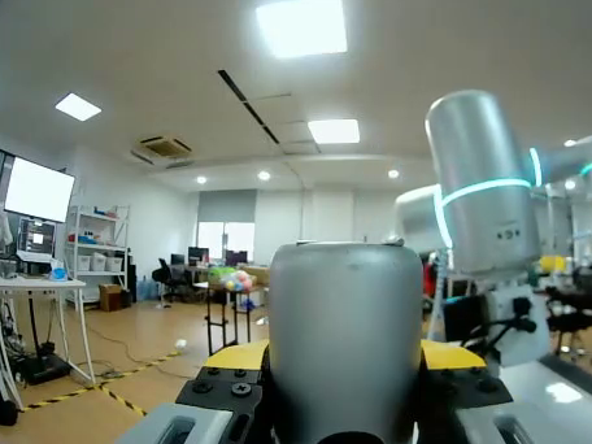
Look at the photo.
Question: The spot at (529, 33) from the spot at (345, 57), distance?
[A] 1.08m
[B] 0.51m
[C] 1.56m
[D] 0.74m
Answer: C

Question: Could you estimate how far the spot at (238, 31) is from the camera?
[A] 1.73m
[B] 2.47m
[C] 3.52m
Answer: A

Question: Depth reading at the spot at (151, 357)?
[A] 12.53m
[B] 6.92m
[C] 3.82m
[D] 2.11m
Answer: D

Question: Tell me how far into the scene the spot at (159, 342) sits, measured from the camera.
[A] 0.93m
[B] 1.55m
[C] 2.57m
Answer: C

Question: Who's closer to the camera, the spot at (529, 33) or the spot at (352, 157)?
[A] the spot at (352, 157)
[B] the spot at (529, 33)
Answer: B

